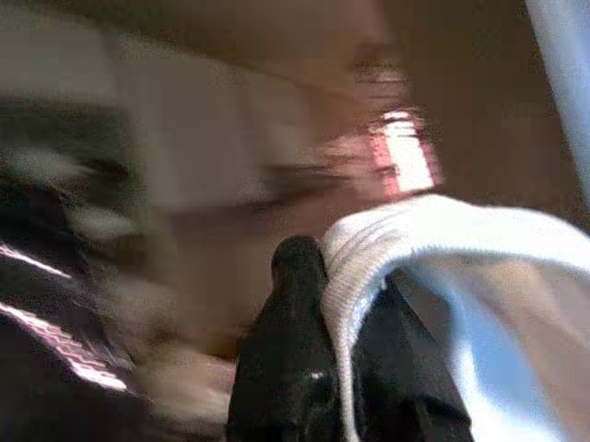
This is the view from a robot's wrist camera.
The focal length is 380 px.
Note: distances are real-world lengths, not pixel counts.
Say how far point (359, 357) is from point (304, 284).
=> 1.6 cm.
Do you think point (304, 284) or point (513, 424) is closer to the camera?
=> Point (304, 284).
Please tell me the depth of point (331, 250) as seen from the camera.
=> 7.9 cm.
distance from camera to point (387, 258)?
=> 6.5 cm.
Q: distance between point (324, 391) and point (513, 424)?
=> 6.4 cm.
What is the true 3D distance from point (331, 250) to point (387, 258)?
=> 1.6 cm.
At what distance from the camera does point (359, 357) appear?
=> 5.9 cm.
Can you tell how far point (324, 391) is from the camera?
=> 5.5 cm.
